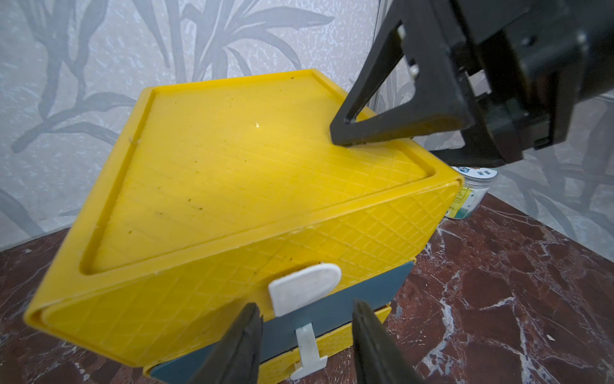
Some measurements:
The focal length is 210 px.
> For point 534,28 and point 548,350, which is farther from the camera?
A: point 548,350 B: point 534,28
A
> Between point 315,72 and point 460,111, which is at greater depth?
A: point 460,111 B: point 315,72
B
> Of point 515,317 and point 87,219, which lies nearer to the camera?
A: point 515,317 B: point 87,219
B
> Quick one: depth of point 264,86?
A: 446 millimetres B: 1831 millimetres C: 220 millimetres D: 904 millimetres
C
